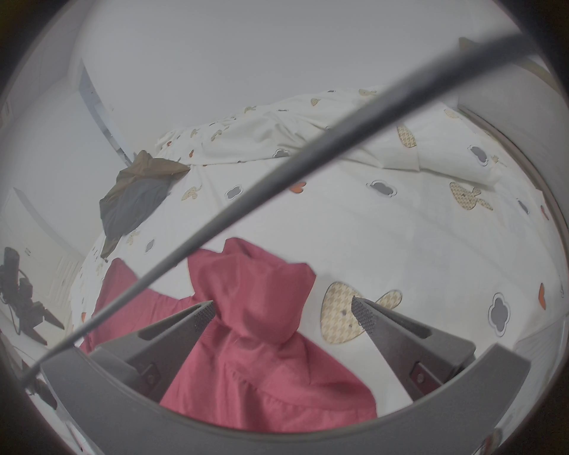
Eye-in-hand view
[request] Order the spot at (352, 326) and the spot at (292, 224) by distance to the camera: which is closest?
[reply] the spot at (352, 326)
[request] Order the spot at (179, 179) and the spot at (340, 251) by distance to the camera: which is closest?
[reply] the spot at (340, 251)
[request] Order the spot at (274, 317) and the spot at (390, 242) by distance to the camera: which is closest?
[reply] the spot at (274, 317)
